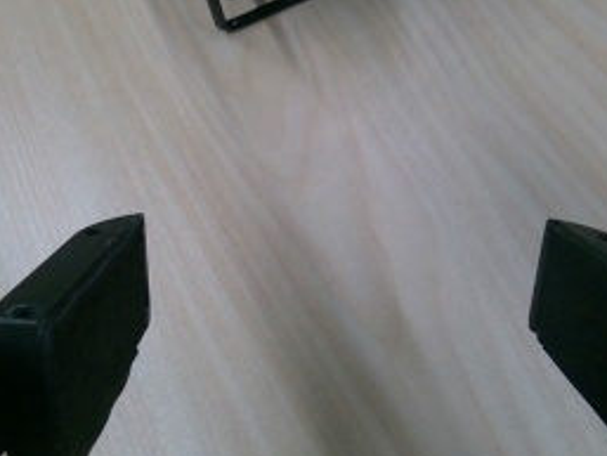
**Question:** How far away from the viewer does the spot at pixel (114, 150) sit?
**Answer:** Approx. 17.1cm.

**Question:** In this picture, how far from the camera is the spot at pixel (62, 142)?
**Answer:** Approx. 17.2cm.

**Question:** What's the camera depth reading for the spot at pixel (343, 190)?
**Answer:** Approx. 16.6cm.

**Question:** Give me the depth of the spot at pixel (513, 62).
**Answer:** Approx. 17.5cm.

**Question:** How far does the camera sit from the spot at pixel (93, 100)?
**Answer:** Approx. 17.6cm.

